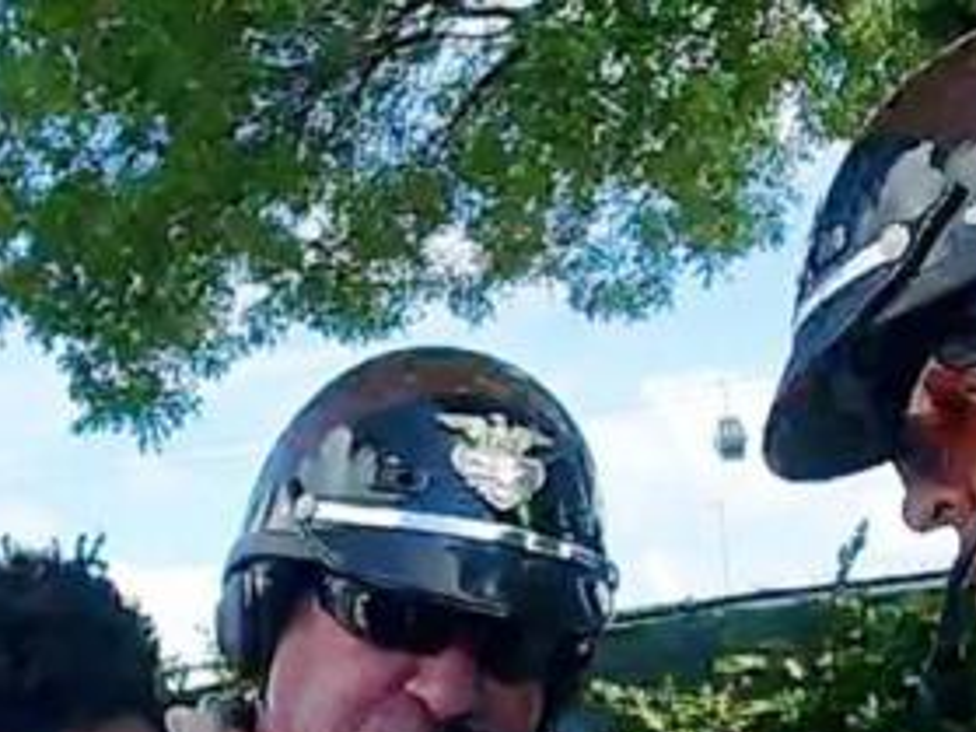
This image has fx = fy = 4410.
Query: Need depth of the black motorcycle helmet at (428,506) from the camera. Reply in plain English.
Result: About 250cm from the camera.
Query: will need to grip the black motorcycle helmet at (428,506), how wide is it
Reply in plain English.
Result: Roughly 20cm.
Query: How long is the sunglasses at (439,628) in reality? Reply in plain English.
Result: 15cm or so.
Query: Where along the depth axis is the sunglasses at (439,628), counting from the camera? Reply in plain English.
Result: I'd estimate 249cm.
